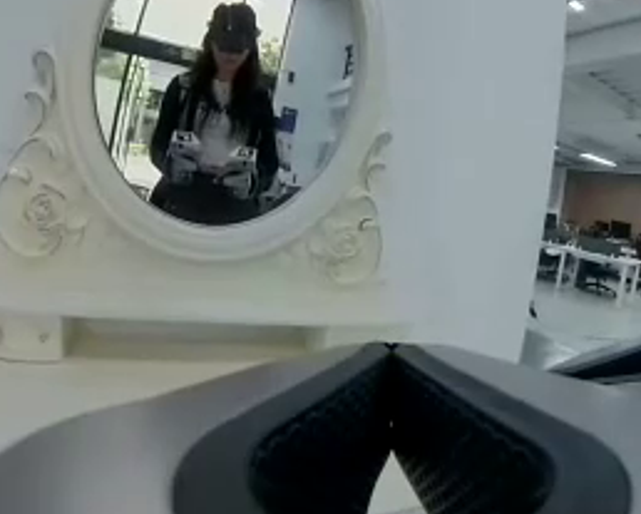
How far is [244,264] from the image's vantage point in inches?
26.84

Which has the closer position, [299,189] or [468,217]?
[299,189]

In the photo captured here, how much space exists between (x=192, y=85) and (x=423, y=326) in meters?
0.71

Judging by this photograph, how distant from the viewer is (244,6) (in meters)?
0.58

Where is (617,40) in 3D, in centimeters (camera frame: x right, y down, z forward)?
(232.1, -162.2, 202.1)

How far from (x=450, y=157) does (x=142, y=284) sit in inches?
26.28

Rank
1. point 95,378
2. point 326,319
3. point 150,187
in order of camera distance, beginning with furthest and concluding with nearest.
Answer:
point 326,319
point 150,187
point 95,378

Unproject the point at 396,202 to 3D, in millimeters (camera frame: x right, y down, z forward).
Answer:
(155, -111, 762)

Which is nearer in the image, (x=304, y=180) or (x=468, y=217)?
(x=304, y=180)

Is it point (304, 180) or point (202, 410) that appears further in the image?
point (304, 180)

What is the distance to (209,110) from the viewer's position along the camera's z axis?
2.040 feet

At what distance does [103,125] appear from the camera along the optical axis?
1.861 ft

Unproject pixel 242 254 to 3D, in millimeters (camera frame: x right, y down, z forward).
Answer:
(-136, -3, 672)

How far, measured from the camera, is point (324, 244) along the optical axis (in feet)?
2.37

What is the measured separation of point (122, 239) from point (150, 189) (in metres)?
0.09

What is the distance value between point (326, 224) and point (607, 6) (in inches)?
125.14

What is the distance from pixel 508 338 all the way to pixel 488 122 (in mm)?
643

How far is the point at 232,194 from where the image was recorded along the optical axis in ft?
2.18

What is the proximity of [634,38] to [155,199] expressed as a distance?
3275mm

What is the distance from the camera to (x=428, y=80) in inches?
28.20

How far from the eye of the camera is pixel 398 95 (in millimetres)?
697

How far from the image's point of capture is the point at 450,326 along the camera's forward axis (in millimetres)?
924

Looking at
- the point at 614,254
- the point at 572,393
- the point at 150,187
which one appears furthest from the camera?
the point at 614,254
